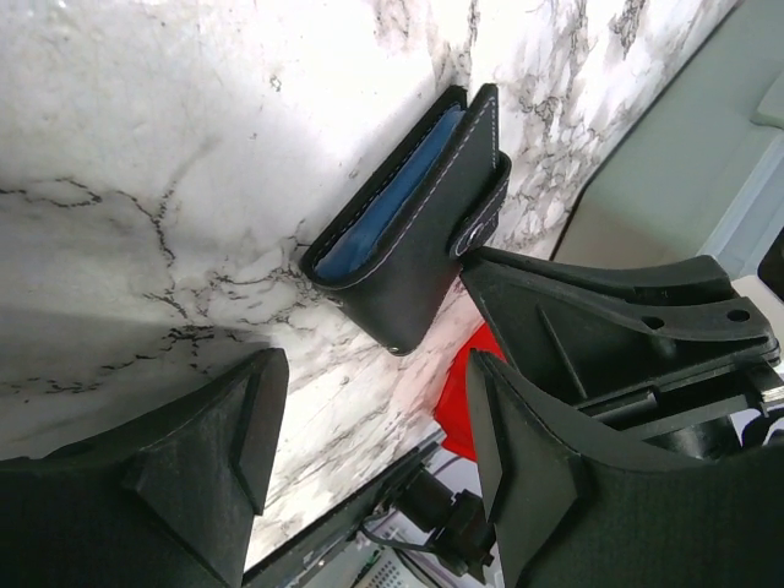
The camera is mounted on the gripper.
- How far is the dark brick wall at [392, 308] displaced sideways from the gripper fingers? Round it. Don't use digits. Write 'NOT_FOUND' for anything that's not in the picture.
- NOT_FOUND
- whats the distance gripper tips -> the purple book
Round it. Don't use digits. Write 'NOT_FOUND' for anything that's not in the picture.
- NOT_FOUND
- Ignoring left-right and up-down, how far ahead of the fingers along the gripper's axis is the card holder? No need to be exact. Don't use digits. Write 'NOT_FOUND' for anything that's not in the picture.
- twenty-four millimetres
